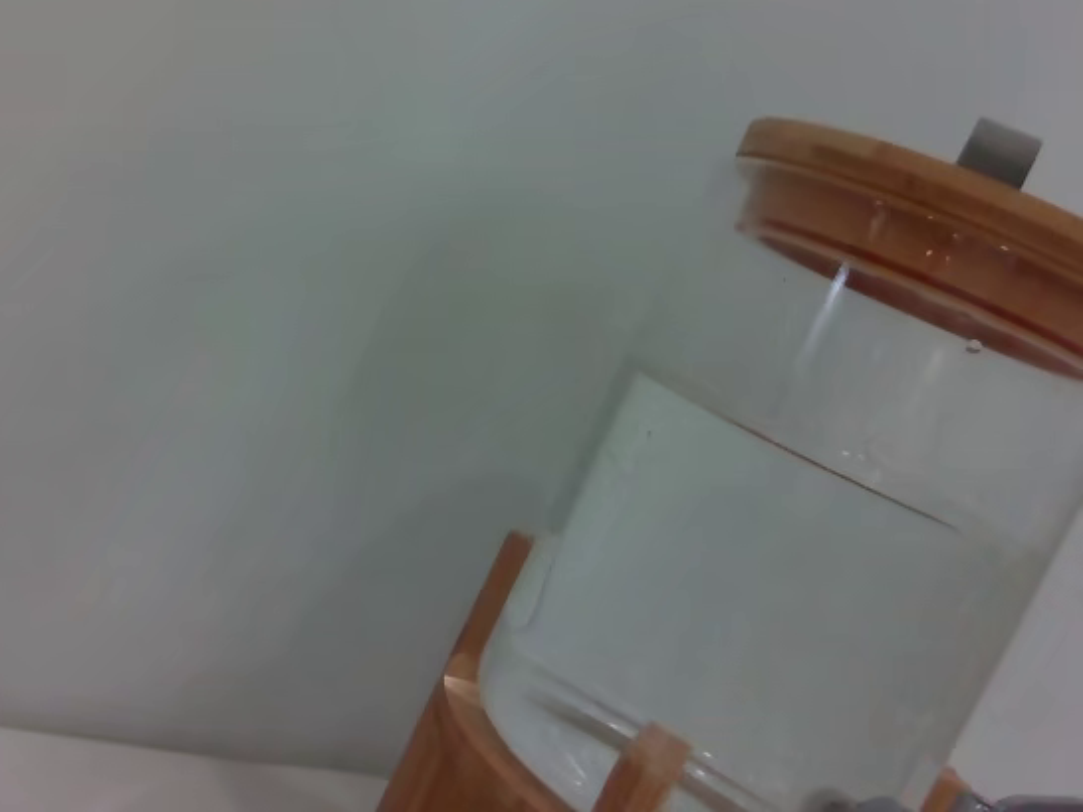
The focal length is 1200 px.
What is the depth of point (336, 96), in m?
0.447
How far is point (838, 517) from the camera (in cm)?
34.8
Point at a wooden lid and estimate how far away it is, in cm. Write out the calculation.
Position in the image: (925, 227)
Endpoints: (893, 306), (951, 164)
Size in the image = √((951 − 893)² + (306 − 164)²) = 153 px
True size ≈ 4.1 cm
Depth = focal length × true size / size in the image = 1200 × 4.1 / 153 = 32.2 cm
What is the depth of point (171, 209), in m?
0.436
